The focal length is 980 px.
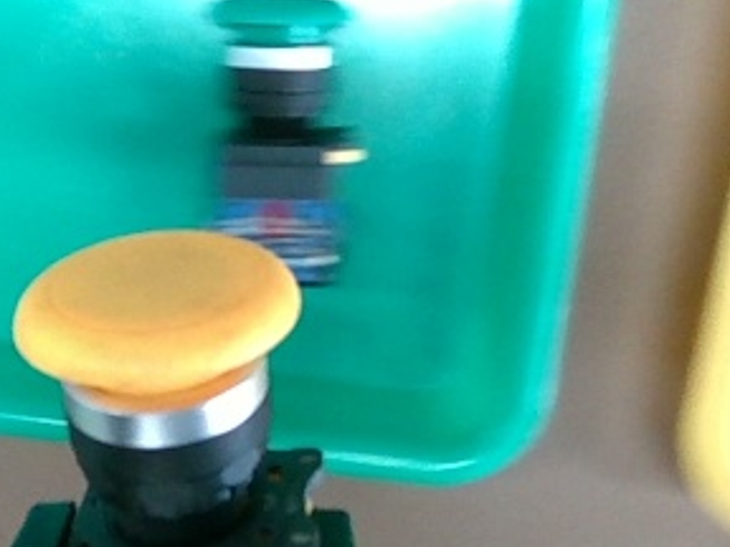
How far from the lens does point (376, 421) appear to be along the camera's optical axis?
0.985 ft

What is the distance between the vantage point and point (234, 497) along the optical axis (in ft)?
0.465

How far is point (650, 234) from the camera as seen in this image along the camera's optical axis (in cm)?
30.4

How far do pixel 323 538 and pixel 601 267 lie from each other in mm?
180

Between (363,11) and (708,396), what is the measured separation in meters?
0.146

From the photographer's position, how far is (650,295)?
1.014 feet

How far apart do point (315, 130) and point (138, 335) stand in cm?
15.1

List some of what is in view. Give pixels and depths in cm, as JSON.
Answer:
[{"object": "yellow-orange button", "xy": [155, 315], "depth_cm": 13.1}]

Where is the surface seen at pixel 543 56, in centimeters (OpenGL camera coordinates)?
(4.9, 6.1, -27.8)

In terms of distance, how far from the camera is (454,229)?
0.299 meters

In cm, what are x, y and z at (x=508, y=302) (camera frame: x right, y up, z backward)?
(4.1, -0.8, -29.4)

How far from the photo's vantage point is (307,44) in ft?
0.838

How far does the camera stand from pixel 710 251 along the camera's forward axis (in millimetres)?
307

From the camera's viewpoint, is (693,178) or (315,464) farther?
(693,178)

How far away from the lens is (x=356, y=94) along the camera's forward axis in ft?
0.940

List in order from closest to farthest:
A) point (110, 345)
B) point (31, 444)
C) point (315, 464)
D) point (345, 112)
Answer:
point (110, 345), point (315, 464), point (345, 112), point (31, 444)

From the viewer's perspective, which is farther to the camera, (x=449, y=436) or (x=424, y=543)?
(x=424, y=543)

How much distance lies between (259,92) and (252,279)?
13.1 cm
